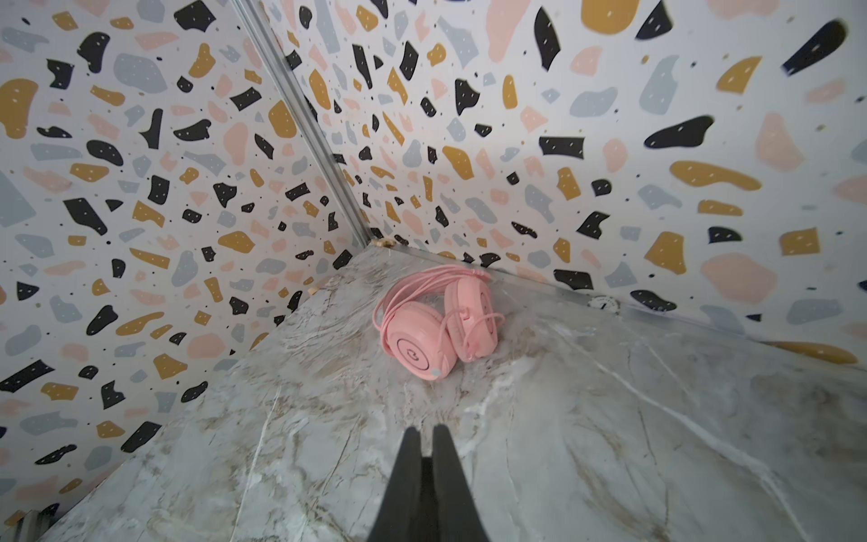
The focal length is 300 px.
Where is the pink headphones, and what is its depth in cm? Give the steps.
Location: (413, 328)
Edge pixels: (422, 271), (454, 365)
Size in the image = √((454 − 422)² + (365 − 271)²) = 99 px
Physical size ≈ 13.0 cm
Depth = focal length × physical size / size in the image = 300 × 13.0 / 99 = 39.4 cm
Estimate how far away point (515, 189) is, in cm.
43.8
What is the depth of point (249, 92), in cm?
58.7
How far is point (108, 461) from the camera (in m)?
0.54
